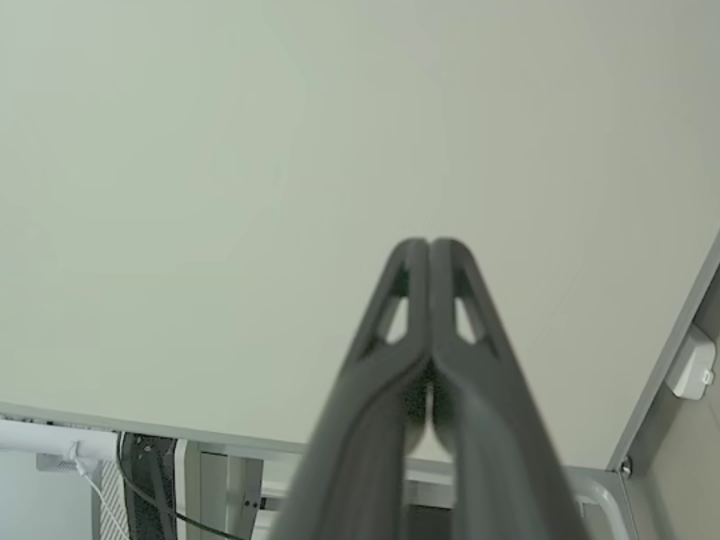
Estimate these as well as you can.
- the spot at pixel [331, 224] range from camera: 79.0 centimeters
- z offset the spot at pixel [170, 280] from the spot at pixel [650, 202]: 11.2 centimeters
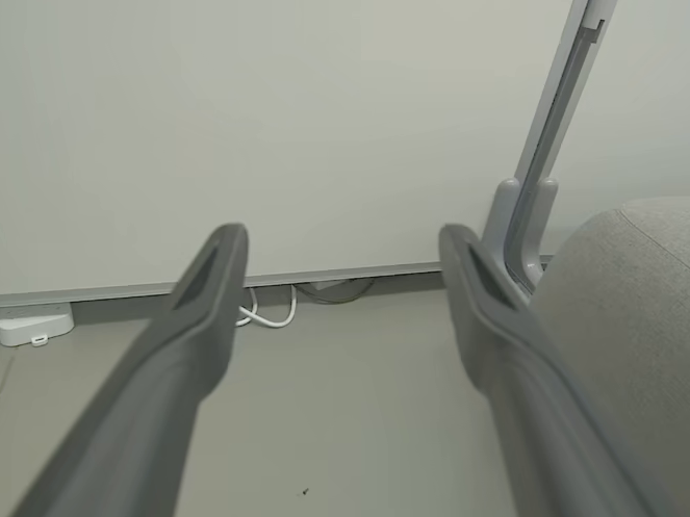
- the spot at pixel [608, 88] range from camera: 75.3 centimeters
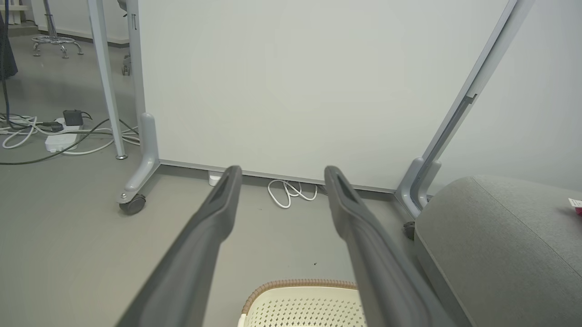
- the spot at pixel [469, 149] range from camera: 80.6 centimeters
